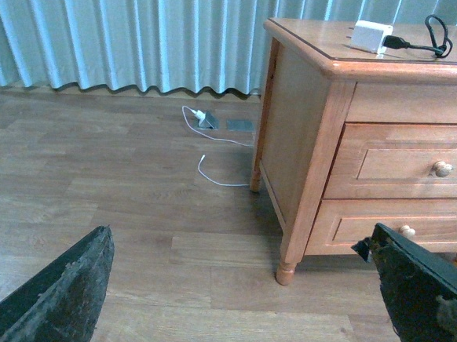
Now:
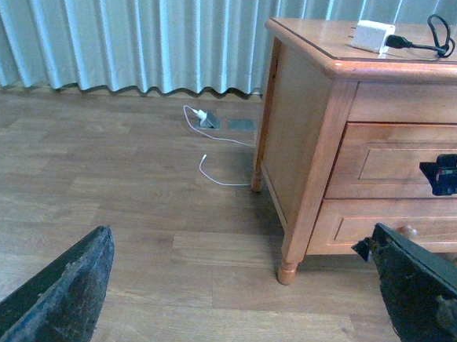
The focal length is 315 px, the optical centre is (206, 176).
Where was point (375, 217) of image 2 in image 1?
[374, 217]
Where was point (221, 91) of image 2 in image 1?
[220, 91]
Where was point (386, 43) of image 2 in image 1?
[384, 44]
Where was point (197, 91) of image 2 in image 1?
[196, 91]
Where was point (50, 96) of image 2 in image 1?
[49, 97]
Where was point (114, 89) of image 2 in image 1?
[113, 88]
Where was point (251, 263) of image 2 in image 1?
[250, 264]
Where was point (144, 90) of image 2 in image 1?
[143, 89]
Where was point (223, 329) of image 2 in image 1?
[222, 330]
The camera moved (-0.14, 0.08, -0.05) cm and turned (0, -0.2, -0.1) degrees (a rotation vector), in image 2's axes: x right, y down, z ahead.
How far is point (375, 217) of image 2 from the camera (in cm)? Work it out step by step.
In image 1: (374, 217)
Lens distortion: small
Without the rotation = (374, 217) rotated by (0, 0.2, 0.1) degrees = (375, 217)
Parallax in x = 375 - 375 = 0 px, too small to triangulate
Depth ≈ 59.9 cm
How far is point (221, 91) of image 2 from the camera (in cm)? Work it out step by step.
In image 1: (220, 91)
Lens distortion: small
Without the rotation = (220, 91) rotated by (0, 0.2, 0.1) degrees = (221, 91)
Parallax in x = 221 - 221 = 0 px, too small to triangulate
Depth ≈ 174.4 cm
